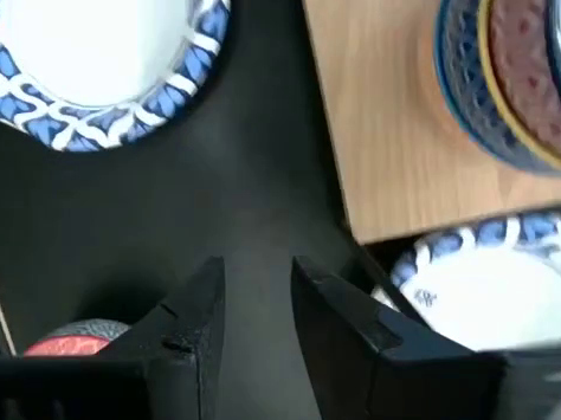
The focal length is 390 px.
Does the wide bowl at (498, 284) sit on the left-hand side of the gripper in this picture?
No.
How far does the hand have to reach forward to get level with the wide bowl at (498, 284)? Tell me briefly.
12.9 centimetres more.
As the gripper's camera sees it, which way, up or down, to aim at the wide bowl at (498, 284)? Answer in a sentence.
Go down.
